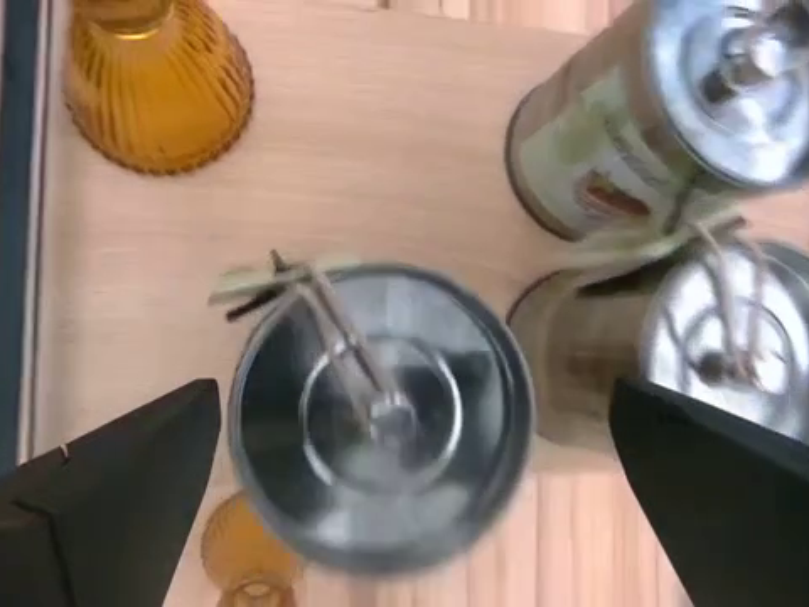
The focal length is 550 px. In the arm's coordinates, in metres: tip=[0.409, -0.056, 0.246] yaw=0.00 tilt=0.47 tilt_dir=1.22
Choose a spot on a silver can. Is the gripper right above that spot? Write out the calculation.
Silver can: at (385, 413)
Spot straight below the gripper: (392, 391)
Offset right in the picture ≈ -0.001 m
Offset up in the picture ≈ -0.006 m
Picture right, in the arm's axes = (cos(yaw), sin(yaw)) = (cos(0.00), sin(0.00)) = (1.000, 0.000)
Picture up, in the arm's axes = (-sin(yaw), cos(yaw)) = (0.000, 1.000)
Move = offset right · picture right + offset up · picture up = -0.001 · (1.000, 0.000) + (-0.006) · (0.000, 1.000) = (-0.001, -0.006) m
Goal = tip + move = (0.409, -0.056) + (-0.001, -0.006) = (0.408, -0.062) m
Length of the move = √((-0.001)² + (-0.006)²) = 0.006 m
Lined up (within 0.02 m)? 0.006 < 0.02, so yes
